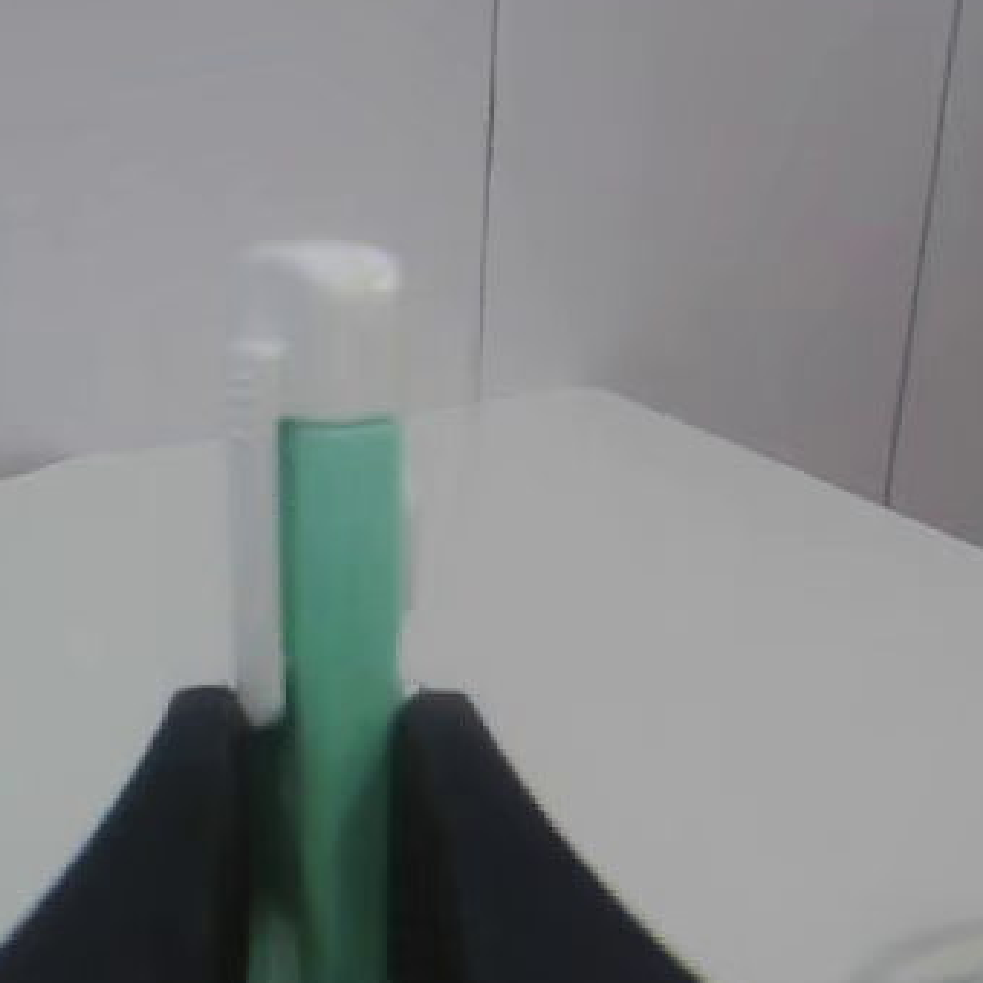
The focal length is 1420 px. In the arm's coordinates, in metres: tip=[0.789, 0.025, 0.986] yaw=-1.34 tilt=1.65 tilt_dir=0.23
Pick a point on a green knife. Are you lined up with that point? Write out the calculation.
Green knife: pixel (339, 735)
Where the gripper would land if it went straight down: (324, 799)
Error right in the image: about 0.001 m
Error up in the image: about -0.005 m (as if seen from straight overhead; perspective puts the point's pixel above the landing spot)
Image right, in the arm's axes = (cos(yaw), sin(yaw)) = (cos(-1.34), sin(-1.34)) = (0.229, -0.973)
Image up, in the arm's axes = (-sin(yaw), cos(yaw)) = (0.973, 0.229)
Move = error right * image right + error up * image up = 0.001 * (0.229, -0.973) + (-0.005) * (0.973, 0.229) = (-0.005, -0.002) m
Target = tip + move = (0.789, 0.025) + (-0.005, -0.002) = (0.784, 0.023) m
Distance to move = sqrt((-0.005)^2 + (-0.002)^2) = 0.005 m
Lined up (within 0.02 m)? 0.005 < 0.02, so yes
